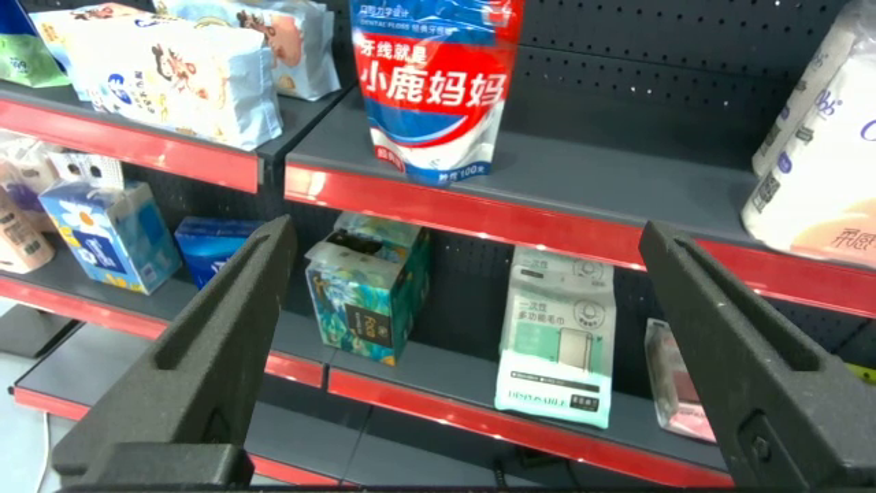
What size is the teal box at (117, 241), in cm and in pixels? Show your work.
Real size ≈ 19.2 cm
Edge pixels: (90, 185), (143, 292)
Size in the image = √((143 - 90)² + (292 - 185)²) = 119 px
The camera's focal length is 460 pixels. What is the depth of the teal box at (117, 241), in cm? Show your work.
Depth = focal length × real size / size in the image = 460 × 19.2 / 119 = 74.2 cm
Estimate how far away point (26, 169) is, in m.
0.775
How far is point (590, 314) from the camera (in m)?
0.706
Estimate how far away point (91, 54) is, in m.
0.449
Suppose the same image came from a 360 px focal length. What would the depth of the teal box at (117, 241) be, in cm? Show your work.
Depth = focal length × real size / size in the image = 360 × 19.2 / 119 = 58.1 cm
